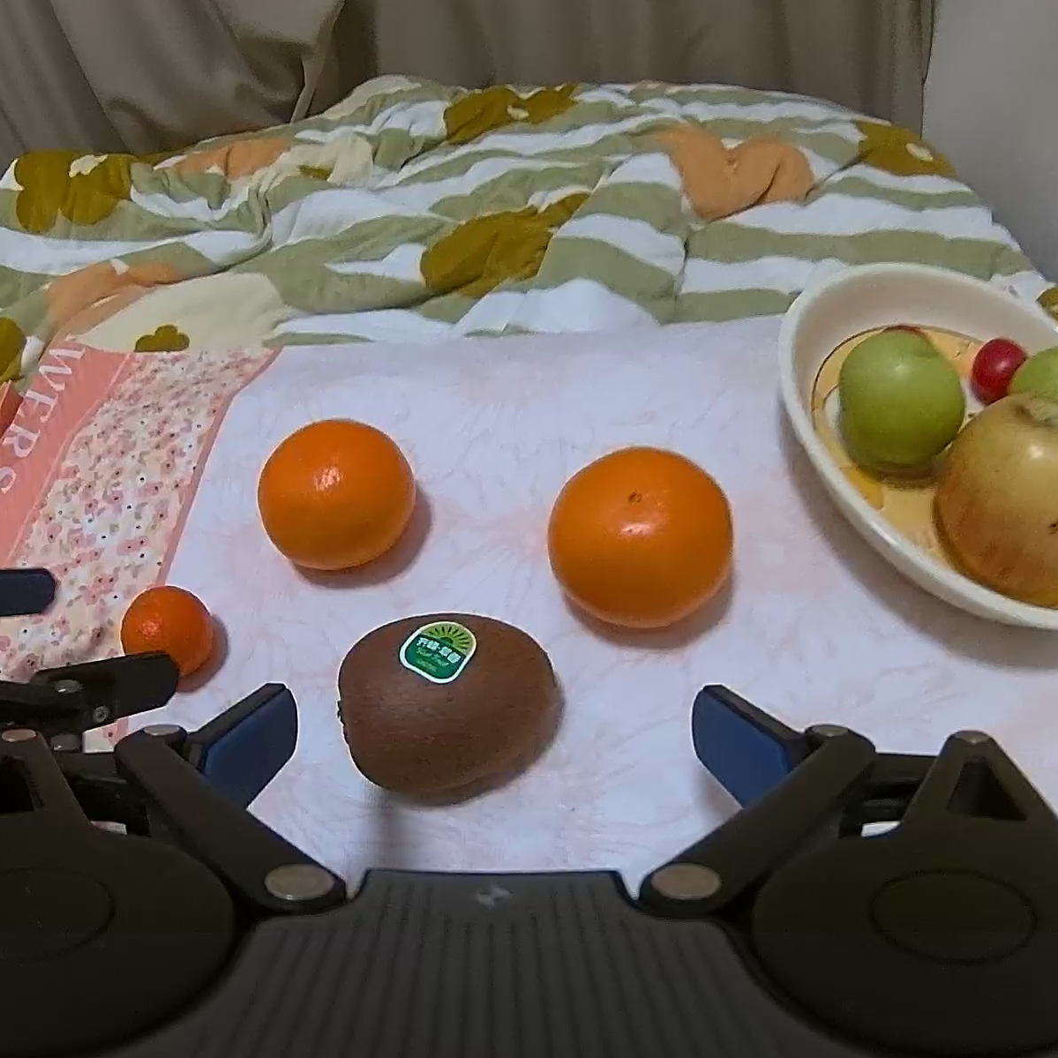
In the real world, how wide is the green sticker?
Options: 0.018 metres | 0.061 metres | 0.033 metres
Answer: 0.018 metres
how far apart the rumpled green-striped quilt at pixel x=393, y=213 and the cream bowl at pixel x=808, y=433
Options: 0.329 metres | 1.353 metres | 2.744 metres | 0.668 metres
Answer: 0.668 metres
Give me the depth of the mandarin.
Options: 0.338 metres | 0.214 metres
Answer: 0.214 metres
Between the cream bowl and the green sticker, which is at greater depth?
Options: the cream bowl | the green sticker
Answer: the cream bowl
